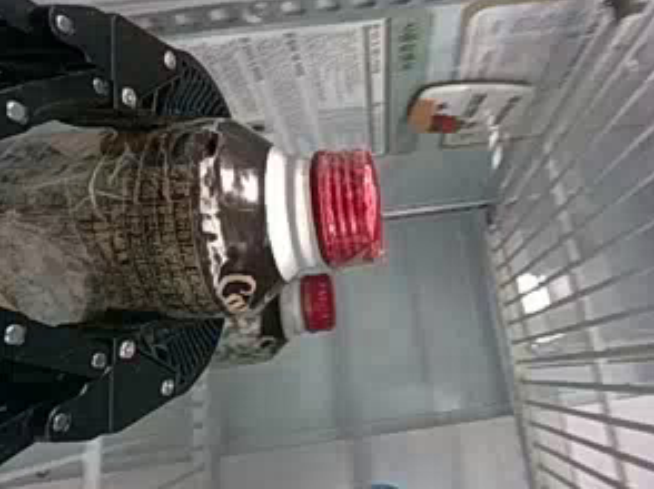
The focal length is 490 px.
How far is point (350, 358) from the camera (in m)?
0.444
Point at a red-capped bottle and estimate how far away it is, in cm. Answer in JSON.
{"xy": [170, 218], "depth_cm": 12.5}
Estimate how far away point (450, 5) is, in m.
0.203
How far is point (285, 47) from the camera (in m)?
0.216
